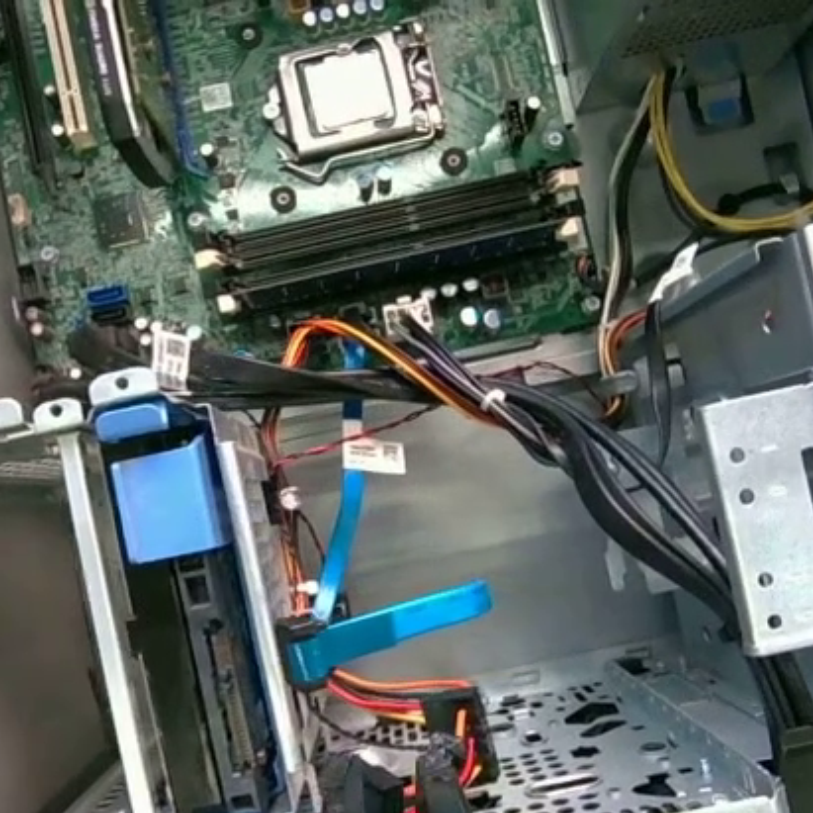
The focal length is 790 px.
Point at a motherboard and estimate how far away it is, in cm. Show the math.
Pixel: (232, 169)
Edges: (5, 187), (576, 160)
Apparent size = √((576 - 5)² + (187 - 160)²) = 572 px
Physical size ≈ 24.7 cm
Depth = focal length · physical size / apparent size = 790 · 24.7 / 572 = 34.1 cm
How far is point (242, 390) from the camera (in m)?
0.276
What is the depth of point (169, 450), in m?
0.203
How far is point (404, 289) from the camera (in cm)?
33.0
